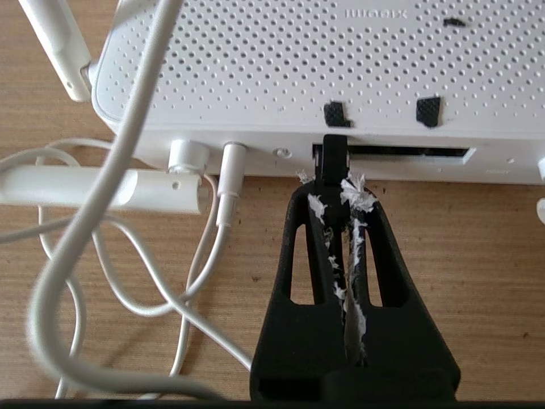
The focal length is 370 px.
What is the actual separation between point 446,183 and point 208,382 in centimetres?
12.2

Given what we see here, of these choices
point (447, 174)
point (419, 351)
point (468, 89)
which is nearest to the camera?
point (419, 351)

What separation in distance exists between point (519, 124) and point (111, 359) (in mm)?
167

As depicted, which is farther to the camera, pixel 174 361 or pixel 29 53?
pixel 29 53

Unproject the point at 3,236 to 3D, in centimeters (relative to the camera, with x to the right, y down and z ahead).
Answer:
(-11.3, 1.3, 16.4)

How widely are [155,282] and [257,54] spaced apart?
0.095m

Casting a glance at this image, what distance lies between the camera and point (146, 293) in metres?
0.148

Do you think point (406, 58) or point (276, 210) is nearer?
point (406, 58)

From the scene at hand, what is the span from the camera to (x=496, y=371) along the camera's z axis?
12.3 cm

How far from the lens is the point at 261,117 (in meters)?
0.127

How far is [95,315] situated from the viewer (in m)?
0.148

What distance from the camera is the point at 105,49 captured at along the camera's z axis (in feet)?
0.484

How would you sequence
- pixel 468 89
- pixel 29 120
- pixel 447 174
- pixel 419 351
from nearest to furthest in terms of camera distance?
pixel 419 351 < pixel 468 89 < pixel 447 174 < pixel 29 120

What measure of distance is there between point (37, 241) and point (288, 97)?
0.122 m

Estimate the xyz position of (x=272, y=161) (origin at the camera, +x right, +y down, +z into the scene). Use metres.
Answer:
(0.001, -0.017, 0.146)

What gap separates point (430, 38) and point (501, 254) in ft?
0.281

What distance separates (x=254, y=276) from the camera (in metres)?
0.147

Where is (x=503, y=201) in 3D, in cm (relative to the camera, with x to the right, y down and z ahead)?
(9.5, -0.1, 14.3)

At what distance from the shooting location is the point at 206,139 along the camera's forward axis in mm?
135

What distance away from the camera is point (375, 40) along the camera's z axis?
0.130 metres

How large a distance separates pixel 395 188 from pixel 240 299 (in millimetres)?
78

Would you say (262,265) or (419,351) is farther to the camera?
(262,265)

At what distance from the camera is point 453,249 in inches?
5.52
